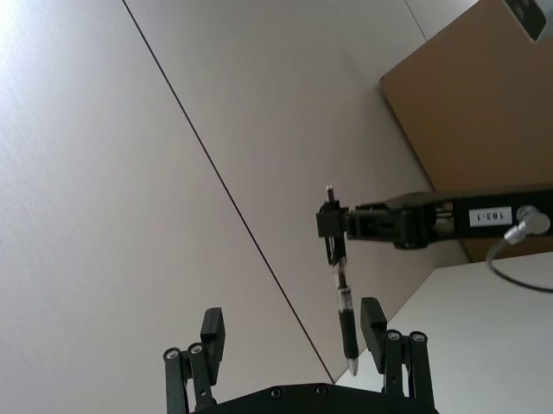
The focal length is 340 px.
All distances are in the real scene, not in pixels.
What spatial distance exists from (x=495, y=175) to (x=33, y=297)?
0.929 meters

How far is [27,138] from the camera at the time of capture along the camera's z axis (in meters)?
0.482

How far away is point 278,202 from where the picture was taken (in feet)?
2.225

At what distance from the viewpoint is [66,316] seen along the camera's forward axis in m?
0.444

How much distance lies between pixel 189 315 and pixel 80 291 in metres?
0.157

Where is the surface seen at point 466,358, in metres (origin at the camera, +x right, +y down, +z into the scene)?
(0.290, 0.241, 0.519)

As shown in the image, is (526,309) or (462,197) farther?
(526,309)

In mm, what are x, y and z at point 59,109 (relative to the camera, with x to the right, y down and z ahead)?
(-334, -141, 515)

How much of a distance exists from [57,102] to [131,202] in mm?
189

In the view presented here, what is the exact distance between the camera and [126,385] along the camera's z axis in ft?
1.495

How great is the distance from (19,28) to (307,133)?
53.9 centimetres

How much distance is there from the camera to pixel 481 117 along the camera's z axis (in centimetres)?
78.0

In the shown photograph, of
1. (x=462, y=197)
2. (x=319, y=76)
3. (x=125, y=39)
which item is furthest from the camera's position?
(x=319, y=76)

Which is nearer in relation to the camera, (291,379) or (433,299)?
(291,379)

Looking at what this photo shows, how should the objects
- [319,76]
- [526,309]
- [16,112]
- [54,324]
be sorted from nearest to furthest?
[54,324] < [16,112] < [526,309] < [319,76]

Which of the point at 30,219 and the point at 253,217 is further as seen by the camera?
the point at 253,217

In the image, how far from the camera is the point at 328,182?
763 millimetres

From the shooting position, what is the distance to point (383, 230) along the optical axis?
0.723 feet

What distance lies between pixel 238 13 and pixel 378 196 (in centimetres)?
53.3

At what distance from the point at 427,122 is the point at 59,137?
2.674 feet

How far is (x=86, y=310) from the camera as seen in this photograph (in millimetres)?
458

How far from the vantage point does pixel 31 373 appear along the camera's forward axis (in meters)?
0.409

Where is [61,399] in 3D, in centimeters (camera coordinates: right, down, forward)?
(-26.7, 24.5, 41.7)
